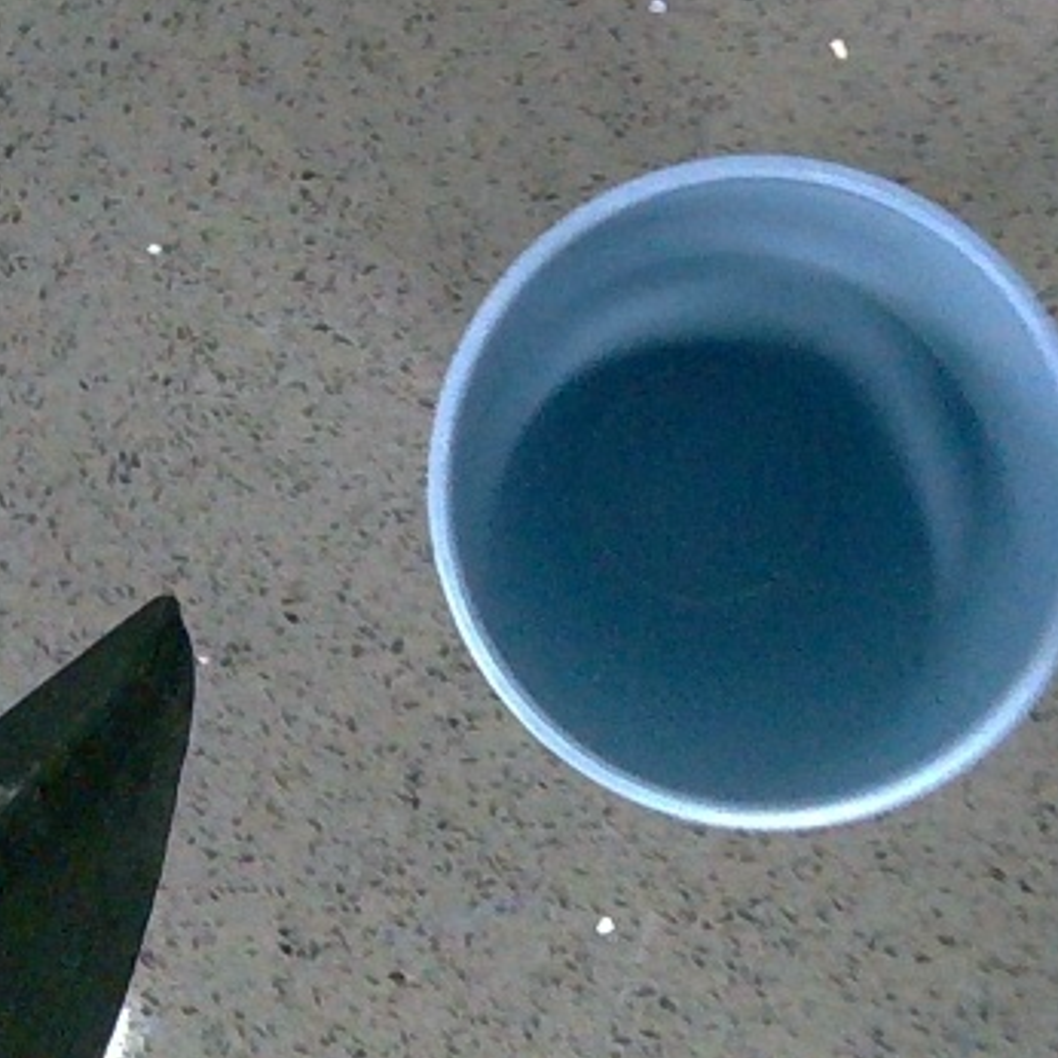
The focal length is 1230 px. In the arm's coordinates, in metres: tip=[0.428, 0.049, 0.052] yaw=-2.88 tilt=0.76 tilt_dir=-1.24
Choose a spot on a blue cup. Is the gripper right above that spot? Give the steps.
Blue cup: at (762, 481)
Going straight down, the gripper lands at: (639, 661)
Gap right in the image ≈ 0.024 m
Gap up in the image ≈ 0.035 m
Image right, in the arm's axes = (cos(yaw), sin(yaw)) = (cos(-2.88), sin(-2.88)) = (-0.966, -0.259)
Image up, in the arm's axes = (-sin(yaw), cos(yaw)) = (0.259, -0.966)
Move = gap right × image right + gap up × image up = 0.024 × (-0.966, -0.259) + 0.035 × (0.259, -0.966) = (-0.014, -0.040) m
New position = tip + move = (0.428, 0.049) + (-0.014, -0.040) = (0.414, 0.009) m
Distance to move = √((-0.014)² + (-0.040)²) = 0.042 m
Lined up (within 0.02 m)? 0.042 ≥ 0.02, so no
